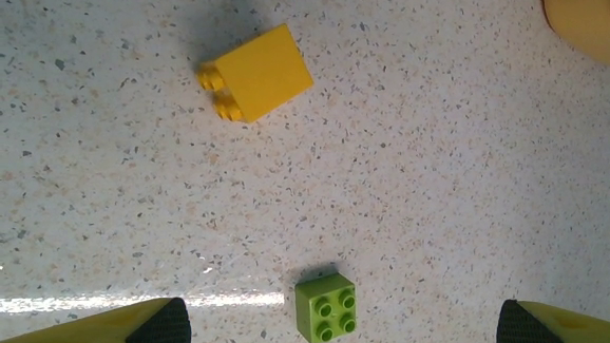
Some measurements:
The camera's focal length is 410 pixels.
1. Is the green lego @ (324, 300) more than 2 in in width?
no
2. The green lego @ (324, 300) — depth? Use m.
0.238
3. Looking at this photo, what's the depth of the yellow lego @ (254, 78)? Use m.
0.184
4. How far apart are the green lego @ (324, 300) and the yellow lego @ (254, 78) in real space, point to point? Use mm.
132
